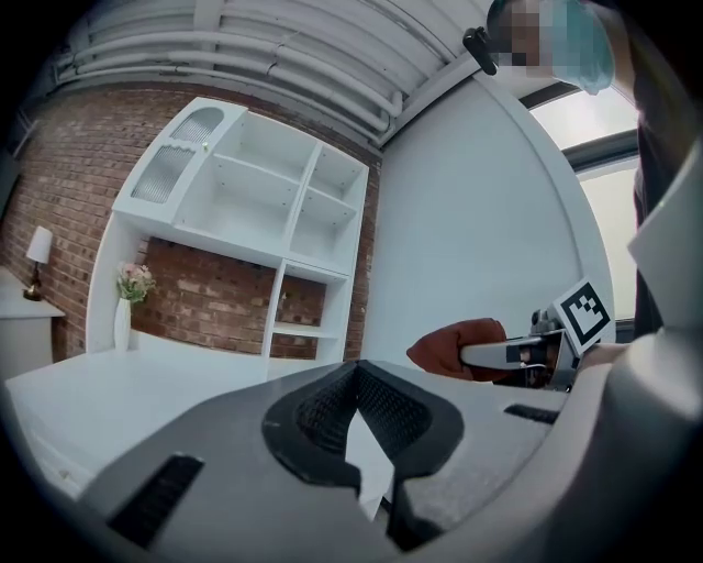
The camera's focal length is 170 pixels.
The spot at <231, 173> has a depth from the camera of 542 mm.
From the lens, the spot at <356, 157> is about 1244 mm away.
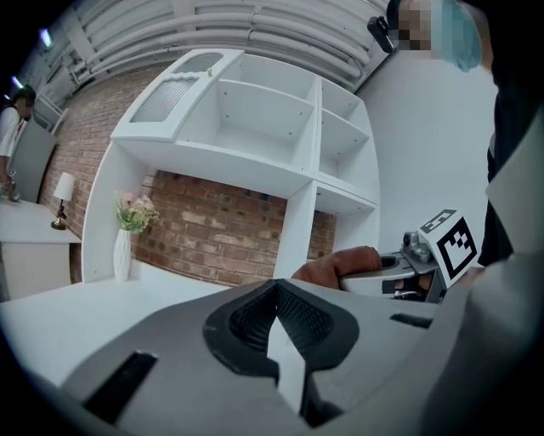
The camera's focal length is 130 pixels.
The spot at <319, 290> has a depth from the camera of 84 mm.
From the lens, the spot at <201, 235> is about 545 mm away.
